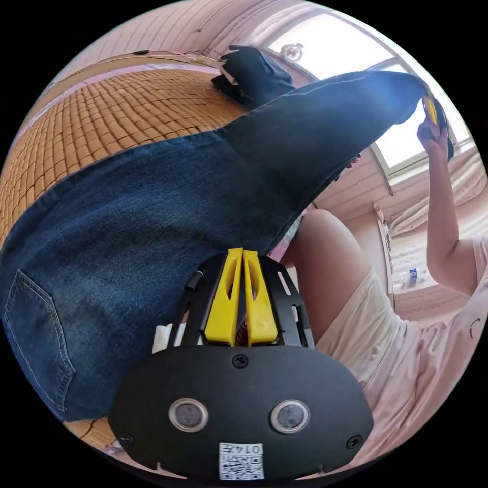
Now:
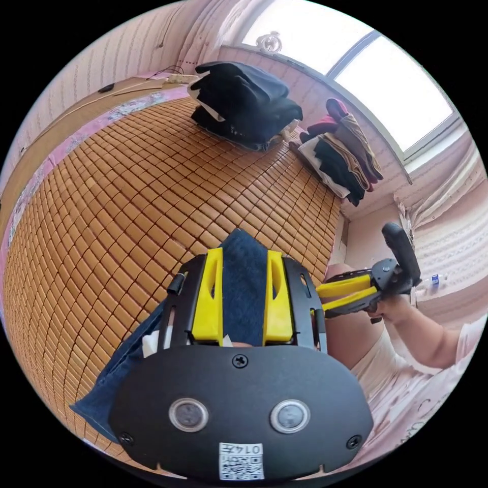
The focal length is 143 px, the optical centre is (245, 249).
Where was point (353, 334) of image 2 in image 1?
[340, 260]
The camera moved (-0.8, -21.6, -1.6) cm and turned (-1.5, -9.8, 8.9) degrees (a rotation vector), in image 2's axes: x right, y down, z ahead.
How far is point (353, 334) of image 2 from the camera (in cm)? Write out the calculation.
In image 1: (340, 260)
Lens distortion: too large to triangulate
Depth by eye: about 24.3 cm
